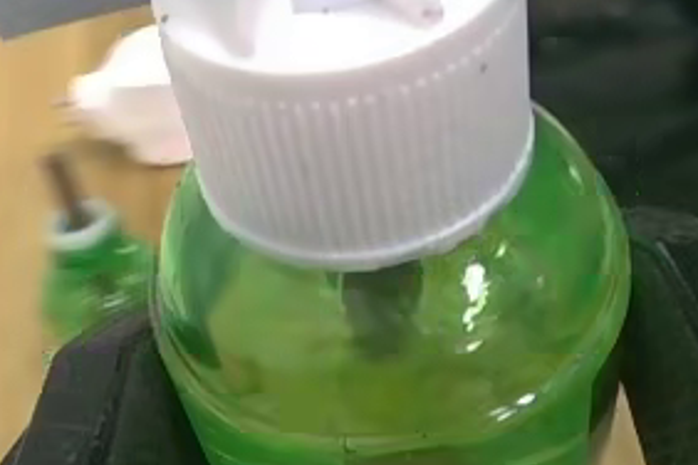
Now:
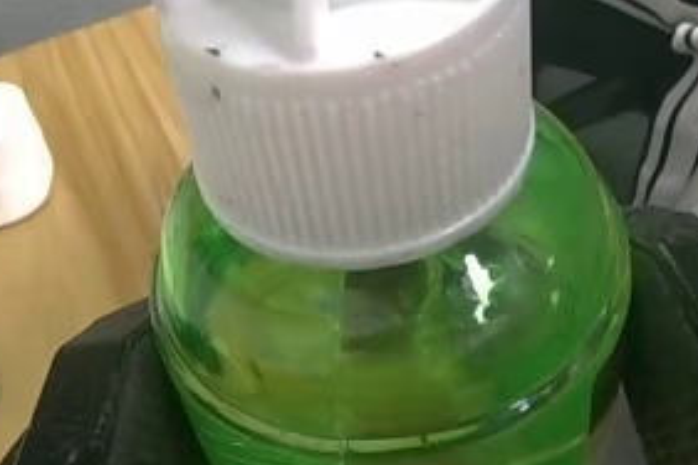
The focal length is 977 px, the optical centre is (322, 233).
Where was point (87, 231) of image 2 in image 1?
hidden
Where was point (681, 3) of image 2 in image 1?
out of view
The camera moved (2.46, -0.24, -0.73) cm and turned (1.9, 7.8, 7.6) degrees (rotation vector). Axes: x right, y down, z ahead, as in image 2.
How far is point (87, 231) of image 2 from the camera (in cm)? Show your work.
Match in image 1: hidden, so can't triangulate
Depth ≈ 39.0 cm
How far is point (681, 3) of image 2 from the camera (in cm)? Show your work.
Match in image 1: out of view, so can't triangulate
Depth ≈ 84.6 cm
